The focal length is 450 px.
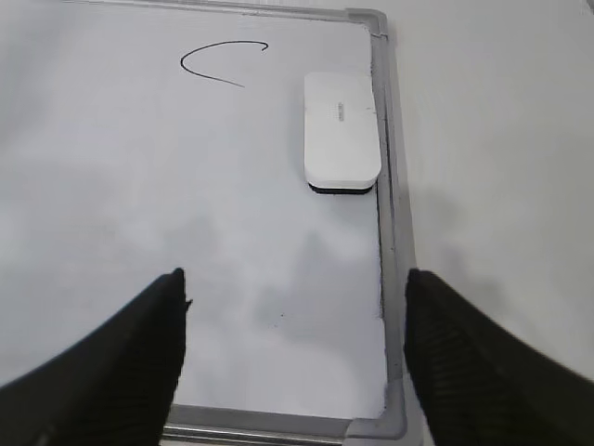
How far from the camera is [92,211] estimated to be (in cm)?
35.9

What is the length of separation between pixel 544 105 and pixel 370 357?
0.318m

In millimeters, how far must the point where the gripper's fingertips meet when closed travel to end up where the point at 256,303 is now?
207

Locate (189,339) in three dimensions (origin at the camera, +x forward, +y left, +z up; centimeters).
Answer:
(30.4, 7.3, -8.9)

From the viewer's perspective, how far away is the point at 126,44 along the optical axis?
0.479m

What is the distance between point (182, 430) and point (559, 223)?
12.74 inches

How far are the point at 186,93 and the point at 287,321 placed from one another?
0.813 feet

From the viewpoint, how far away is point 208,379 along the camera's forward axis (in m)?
0.290

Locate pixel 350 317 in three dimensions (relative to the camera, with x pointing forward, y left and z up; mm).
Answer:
(317, -36, -77)

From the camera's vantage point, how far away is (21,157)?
387 millimetres

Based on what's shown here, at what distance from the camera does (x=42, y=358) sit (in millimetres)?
294

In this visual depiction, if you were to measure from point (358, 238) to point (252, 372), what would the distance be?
0.127 metres

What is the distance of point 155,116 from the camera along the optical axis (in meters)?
0.421

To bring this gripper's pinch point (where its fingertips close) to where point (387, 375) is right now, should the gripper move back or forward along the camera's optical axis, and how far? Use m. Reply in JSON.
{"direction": "forward", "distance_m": 0.168}

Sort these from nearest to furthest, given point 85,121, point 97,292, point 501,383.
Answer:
point 501,383 < point 97,292 < point 85,121

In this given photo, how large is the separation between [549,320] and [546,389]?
303mm

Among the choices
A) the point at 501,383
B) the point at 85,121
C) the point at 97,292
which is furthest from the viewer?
the point at 85,121

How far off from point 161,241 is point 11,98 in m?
0.221

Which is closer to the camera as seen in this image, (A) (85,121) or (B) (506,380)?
(B) (506,380)

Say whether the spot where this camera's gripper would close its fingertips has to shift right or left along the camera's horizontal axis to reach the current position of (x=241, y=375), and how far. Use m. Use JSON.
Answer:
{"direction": "left", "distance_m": 0.035}

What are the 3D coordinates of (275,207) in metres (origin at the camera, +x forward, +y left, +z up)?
(0.369, 0.019, -0.001)

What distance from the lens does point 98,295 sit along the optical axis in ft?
1.048

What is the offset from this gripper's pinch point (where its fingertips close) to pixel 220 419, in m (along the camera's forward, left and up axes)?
(0.157, 0.047, -0.104)

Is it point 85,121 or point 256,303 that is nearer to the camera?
point 256,303

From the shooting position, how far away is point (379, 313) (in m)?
0.319

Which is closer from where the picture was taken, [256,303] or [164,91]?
[256,303]

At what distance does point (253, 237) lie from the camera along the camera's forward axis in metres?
0.352
